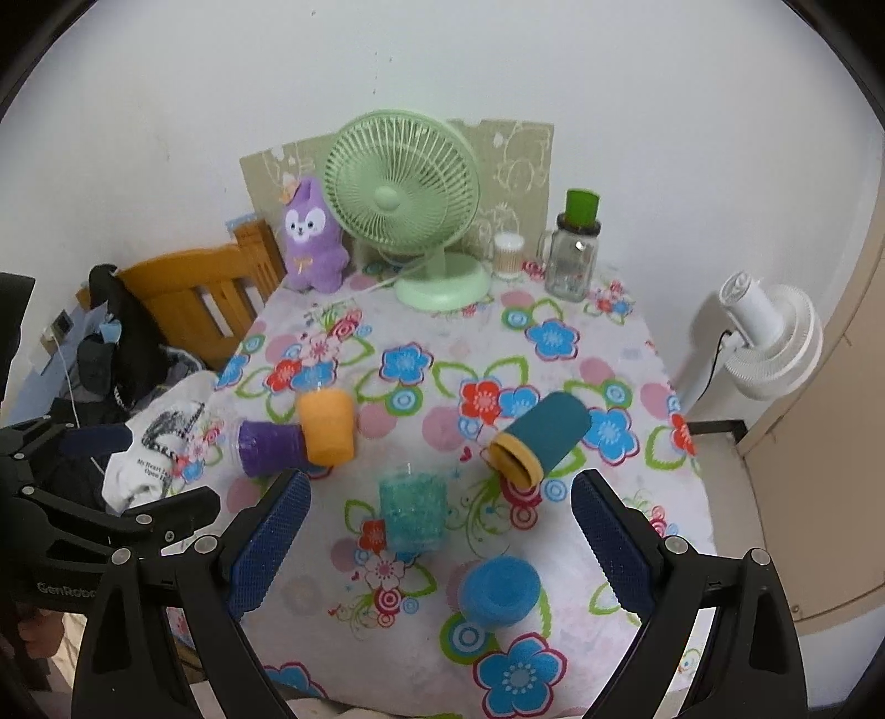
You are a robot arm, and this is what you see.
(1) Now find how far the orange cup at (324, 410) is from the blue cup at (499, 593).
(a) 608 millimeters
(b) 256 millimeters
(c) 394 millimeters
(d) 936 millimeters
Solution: b
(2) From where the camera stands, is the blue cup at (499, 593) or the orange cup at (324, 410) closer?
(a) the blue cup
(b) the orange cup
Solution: a
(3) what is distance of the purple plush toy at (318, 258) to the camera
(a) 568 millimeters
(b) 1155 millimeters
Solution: a
